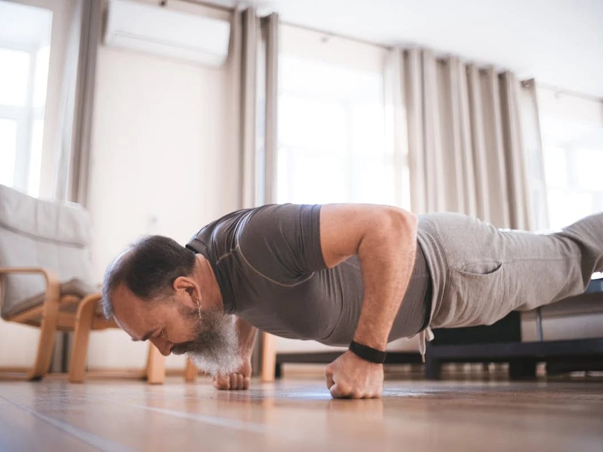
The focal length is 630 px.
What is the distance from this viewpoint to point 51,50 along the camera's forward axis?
4421 mm

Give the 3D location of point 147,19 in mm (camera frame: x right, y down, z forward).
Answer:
(-1107, -1482, 4501)

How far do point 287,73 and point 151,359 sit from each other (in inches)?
129

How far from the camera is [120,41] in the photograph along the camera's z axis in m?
4.52

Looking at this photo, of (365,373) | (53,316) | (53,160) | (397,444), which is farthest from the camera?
(53,160)

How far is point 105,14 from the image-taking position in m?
4.53

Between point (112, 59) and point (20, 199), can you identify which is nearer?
point (20, 199)

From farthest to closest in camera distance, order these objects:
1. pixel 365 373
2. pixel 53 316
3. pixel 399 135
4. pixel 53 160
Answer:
pixel 399 135
pixel 53 160
pixel 53 316
pixel 365 373

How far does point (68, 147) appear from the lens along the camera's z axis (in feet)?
13.5

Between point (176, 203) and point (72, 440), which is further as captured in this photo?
point (176, 203)

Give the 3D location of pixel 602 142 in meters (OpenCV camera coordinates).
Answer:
(3.39, -0.95, 7.04)

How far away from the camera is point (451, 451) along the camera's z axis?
1.61 ft

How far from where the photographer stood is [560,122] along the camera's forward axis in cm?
682

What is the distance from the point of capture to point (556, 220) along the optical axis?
6.60m

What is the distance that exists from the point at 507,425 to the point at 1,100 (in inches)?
186

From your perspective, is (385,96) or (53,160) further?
(385,96)

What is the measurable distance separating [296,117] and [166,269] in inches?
172

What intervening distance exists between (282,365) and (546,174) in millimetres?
3784

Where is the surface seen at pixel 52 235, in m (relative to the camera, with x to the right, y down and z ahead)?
(-1.47, 0.05, 3.70)

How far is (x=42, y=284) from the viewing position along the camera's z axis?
341cm

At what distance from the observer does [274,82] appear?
192 inches

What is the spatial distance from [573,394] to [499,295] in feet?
1.10

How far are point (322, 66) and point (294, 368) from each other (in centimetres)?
257
